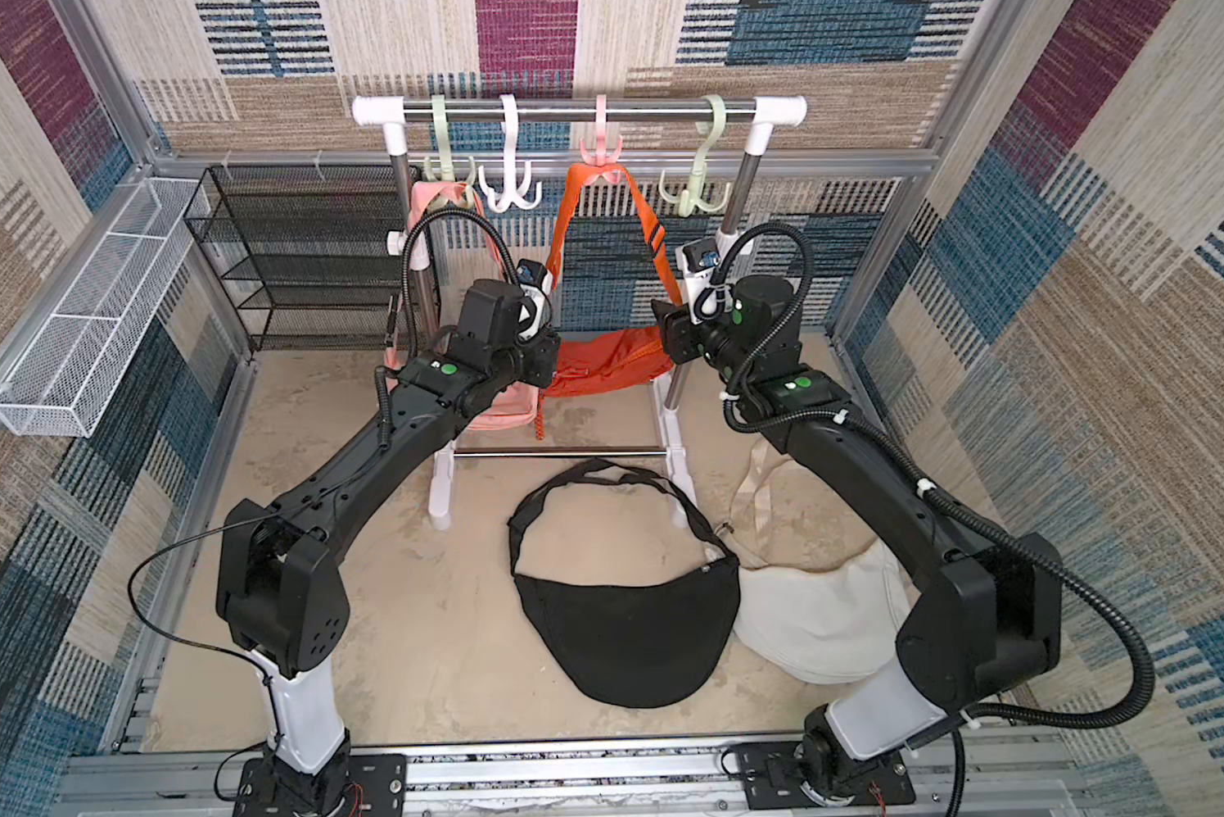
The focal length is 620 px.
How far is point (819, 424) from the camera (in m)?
0.57
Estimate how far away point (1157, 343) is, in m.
0.64
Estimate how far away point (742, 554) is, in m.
0.91
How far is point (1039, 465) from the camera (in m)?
0.79
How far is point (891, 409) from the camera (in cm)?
111.1
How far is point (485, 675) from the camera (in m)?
0.84
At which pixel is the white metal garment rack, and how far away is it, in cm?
(444, 456), 100.9 cm
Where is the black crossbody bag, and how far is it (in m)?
(639, 644), 0.829 m
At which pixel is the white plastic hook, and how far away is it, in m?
(499, 202), 0.729 m
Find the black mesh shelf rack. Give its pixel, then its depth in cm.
(319, 241), 109.3 cm
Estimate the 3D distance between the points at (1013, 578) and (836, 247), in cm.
78.5
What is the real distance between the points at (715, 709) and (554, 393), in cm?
48.2
